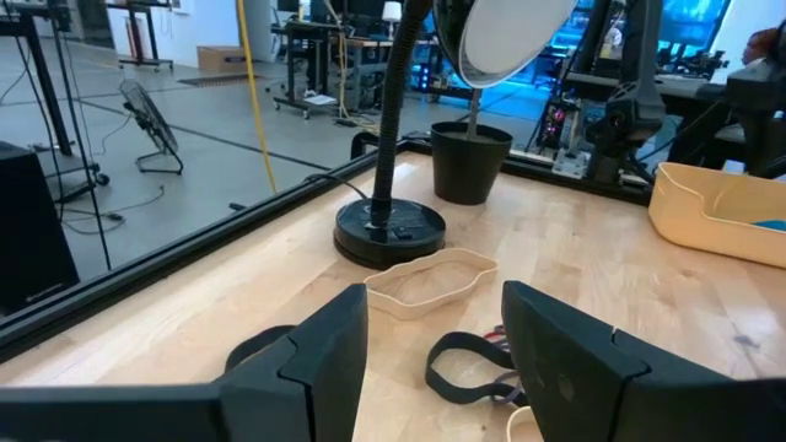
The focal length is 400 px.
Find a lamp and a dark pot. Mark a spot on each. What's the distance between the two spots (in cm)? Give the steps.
Lamp: pixel (495, 32), depth ≈ 27.7 cm
Dark pot: pixel (468, 158), depth ≈ 53.7 cm
Gap across the image ≈ 5.4 cm
Depth gap = 53.7 - 27.7 = 26.0 cm
Straight-line distance = √(gap across the image² + depth gap²) = √(5.4² + 26.0²) = 26.6 cm
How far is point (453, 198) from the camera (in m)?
0.580
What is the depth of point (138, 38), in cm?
494.3
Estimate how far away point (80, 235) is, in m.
1.887
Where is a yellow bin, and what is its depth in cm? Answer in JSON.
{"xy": [696, 225], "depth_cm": 49.6}
